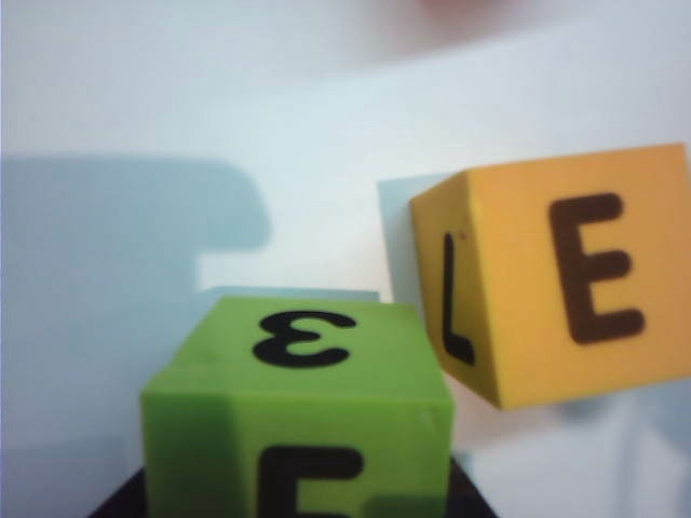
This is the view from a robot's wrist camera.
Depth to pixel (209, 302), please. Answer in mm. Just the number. 143
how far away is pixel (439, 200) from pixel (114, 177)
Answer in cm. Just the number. 9.2
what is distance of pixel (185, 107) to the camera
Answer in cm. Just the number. 14.4
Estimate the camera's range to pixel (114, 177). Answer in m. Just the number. 0.141
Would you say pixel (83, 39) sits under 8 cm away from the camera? No
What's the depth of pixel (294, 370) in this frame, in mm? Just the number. 85
